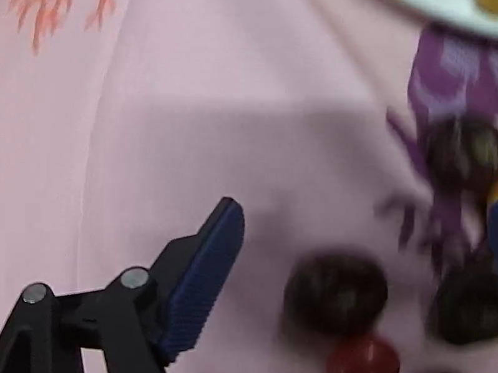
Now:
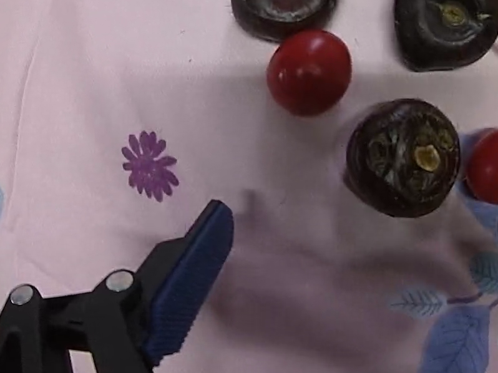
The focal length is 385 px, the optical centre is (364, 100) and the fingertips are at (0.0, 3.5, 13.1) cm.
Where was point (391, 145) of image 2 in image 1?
out of view
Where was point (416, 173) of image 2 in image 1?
out of view
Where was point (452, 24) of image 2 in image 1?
[488, 317]
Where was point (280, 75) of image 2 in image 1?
out of view
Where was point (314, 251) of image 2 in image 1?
out of view
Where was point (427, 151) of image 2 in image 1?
out of view
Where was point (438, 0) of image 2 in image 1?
[478, 303]
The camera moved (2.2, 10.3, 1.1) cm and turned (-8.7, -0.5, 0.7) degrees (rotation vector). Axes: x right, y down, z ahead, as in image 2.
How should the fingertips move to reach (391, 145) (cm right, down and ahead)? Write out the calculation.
Same point in image 1: out of view, so can't triangulate
Estimated depth ≈ 12.9 cm
Right of the camera = (x − centre x) × depth ÷ focal length = (391 − 364) × 12.9 ÷ 385 = 0.9 cm
Down from the camera = (y − centre y) × depth ÷ focal length = (145 − 100) × 12.9 ÷ 385 = 1.5 cm
Offset = (right, down, depth) − fingertips = (0.9, 1.5, 12.9) − (0.0, 3.5, 13.1) = (0.9, -2.0, -0.2) cm
Is that point where the fingertips would close? no
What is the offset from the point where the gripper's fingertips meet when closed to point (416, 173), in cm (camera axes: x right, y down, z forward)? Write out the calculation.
Same point in image 1: out of view, so can't triangulate
Estimated depth ≈ 12.9 cm
Right of the camera = (x − centre x) × depth ÷ focal length = (416 − 364) × 12.9 ÷ 385 = 1.7 cm
Down from the camera = (y − centre y) × depth ÷ focal length = (173 − 100) × 12.9 ÷ 385 = 2.4 cm
Offset = (right, down, depth) − fingertips = (1.7, 2.4, 12.9) − (0.0, 3.5, 13.1) = (1.7, -1.1, -0.2) cm
Is that point where the fingertips would close? maybe
